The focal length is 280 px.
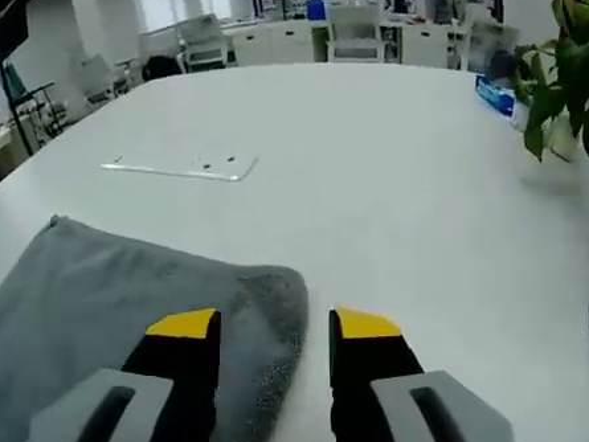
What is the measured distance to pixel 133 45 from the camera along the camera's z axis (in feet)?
10.711

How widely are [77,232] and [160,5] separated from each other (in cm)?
594.3

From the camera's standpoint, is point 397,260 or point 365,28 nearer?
point 397,260

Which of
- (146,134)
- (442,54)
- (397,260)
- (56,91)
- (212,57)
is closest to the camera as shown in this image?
(397,260)

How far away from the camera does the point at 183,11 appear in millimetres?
4332

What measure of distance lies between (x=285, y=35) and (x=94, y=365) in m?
2.644

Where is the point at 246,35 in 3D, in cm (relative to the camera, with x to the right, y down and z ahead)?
(-42.0, -175.0, 220.1)

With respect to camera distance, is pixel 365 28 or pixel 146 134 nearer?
pixel 146 134

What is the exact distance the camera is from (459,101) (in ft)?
1.509

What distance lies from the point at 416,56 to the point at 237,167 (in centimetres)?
230.8

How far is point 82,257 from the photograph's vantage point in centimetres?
24.4

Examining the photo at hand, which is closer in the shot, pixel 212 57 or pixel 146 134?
pixel 146 134

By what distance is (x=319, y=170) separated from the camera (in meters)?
0.325

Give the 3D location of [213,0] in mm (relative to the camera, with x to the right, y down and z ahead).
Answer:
(-1733, -4966, 4705)

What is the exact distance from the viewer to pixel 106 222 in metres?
0.288

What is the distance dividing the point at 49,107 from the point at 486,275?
8.850ft

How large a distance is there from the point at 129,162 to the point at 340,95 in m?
0.411

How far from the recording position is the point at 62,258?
0.796ft

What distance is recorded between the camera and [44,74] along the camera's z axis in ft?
8.423

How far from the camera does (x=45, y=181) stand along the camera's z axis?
39.7 cm

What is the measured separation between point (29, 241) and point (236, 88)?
0.570m

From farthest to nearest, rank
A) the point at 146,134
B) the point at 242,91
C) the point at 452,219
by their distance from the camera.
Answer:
the point at 242,91, the point at 146,134, the point at 452,219

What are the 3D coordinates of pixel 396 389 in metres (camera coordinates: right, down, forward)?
(0.028, 0.046, 0.062)
